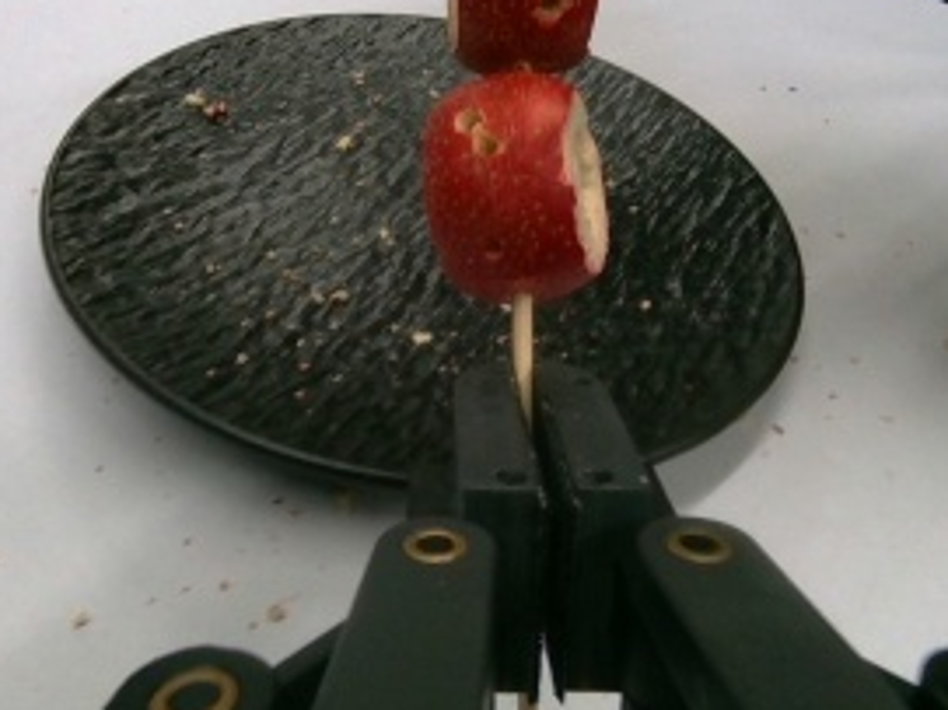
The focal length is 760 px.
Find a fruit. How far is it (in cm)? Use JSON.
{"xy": [512, 180], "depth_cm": 8.8}
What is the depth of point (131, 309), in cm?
17.3
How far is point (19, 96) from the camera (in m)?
0.258
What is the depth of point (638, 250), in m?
0.227
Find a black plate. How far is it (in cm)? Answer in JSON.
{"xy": [257, 292], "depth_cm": 19.3}
